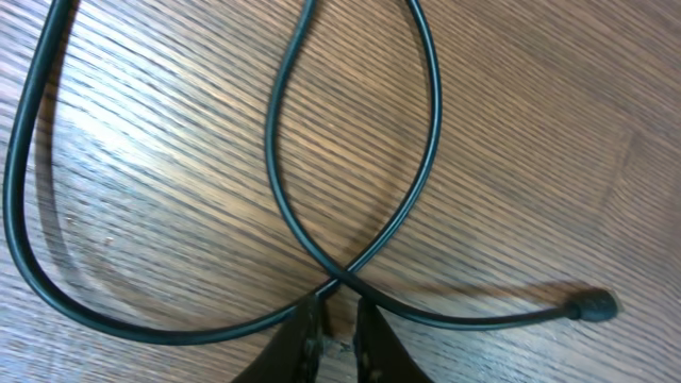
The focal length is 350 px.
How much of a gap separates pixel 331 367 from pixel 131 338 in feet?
0.179

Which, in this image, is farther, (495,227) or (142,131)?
(495,227)

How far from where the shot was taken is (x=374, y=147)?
10.8cm

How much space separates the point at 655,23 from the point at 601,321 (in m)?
0.124

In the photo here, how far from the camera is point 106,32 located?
0.091 meters

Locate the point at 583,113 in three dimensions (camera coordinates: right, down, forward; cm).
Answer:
(9.2, -3.0, 13.0)

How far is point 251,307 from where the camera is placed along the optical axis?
3.80 inches

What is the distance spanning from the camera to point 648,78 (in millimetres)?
140

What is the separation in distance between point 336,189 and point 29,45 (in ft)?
0.288

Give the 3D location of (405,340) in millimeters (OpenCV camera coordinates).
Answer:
(20, 46, 107)

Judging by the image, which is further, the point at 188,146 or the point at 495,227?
the point at 495,227

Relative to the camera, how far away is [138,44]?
0.093m

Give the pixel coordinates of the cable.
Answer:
[434,117]

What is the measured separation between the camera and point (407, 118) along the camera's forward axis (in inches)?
4.40

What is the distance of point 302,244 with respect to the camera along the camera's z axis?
0.328 ft

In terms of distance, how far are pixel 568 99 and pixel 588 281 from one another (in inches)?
2.68

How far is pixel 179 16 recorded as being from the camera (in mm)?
96
